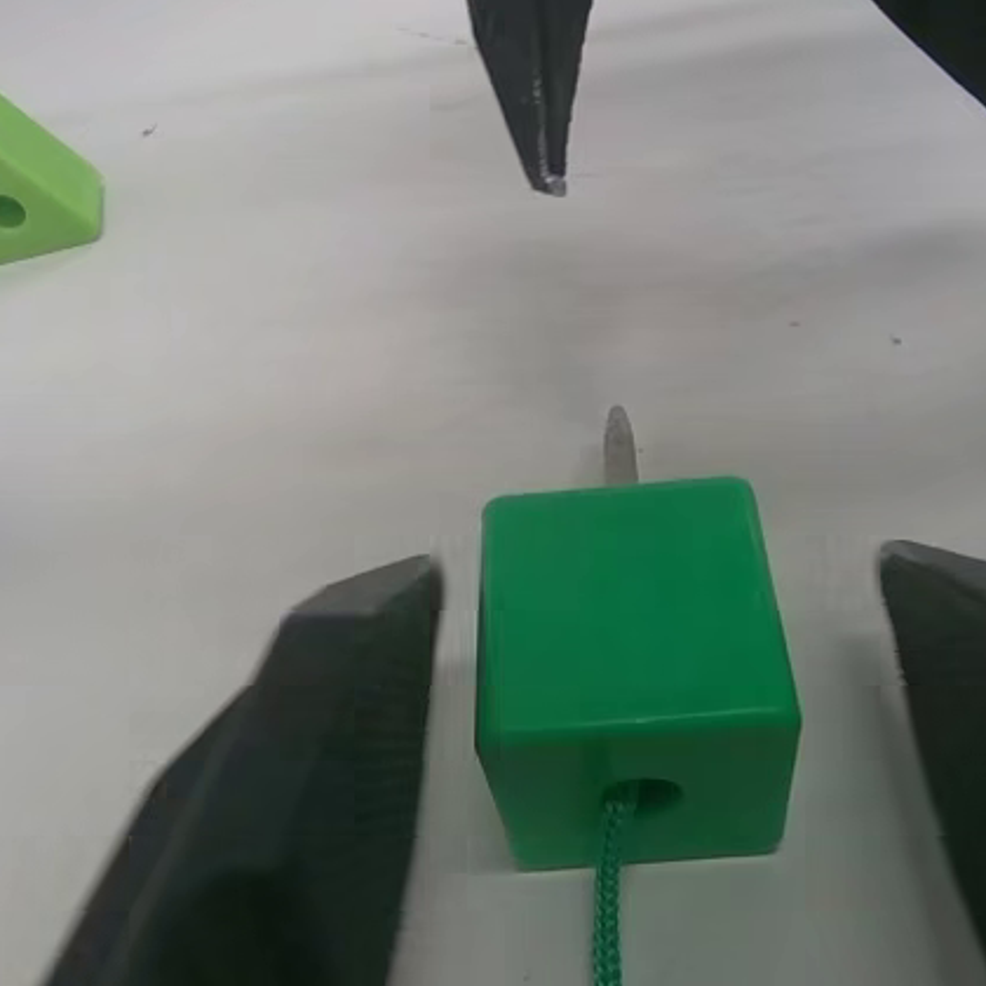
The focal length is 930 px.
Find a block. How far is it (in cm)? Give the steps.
Pixel: (635, 651)
Opposite edges: (621, 487), (647, 860)
Size in the image = sqrt((647 - 621)**2 + (860 - 487)**2) = 374 px
Real size ~ 3.8 cm
Depth = focal length * real size / size in the image = 930 * 3.8 / 374 = 9.4 cm
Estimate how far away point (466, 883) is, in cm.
9.5
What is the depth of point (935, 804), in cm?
8.8
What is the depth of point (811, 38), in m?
0.255
